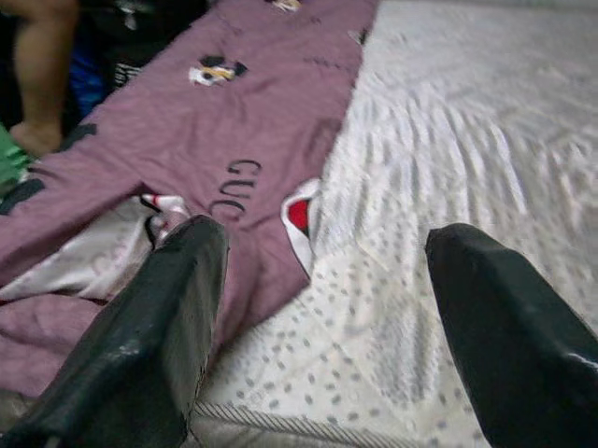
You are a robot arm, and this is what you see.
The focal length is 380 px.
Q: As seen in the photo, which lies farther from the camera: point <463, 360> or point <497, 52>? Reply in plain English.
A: Between point <463, 360> and point <497, 52>, the greater distance from the camera belongs to point <497, 52>.
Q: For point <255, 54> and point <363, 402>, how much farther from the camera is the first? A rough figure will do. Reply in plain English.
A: Measured from the camera, point <255, 54> sits behind point <363, 402> by 493 millimeters.
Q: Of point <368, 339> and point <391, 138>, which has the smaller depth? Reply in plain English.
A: Between point <368, 339> and point <391, 138>, the one closer to the camera is point <368, 339>.
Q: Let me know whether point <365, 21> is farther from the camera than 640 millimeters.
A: Yes.
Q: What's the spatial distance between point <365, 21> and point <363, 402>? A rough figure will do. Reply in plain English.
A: Measured in 3D, the distance from point <365, 21> to point <363, 402> is 946 millimeters.
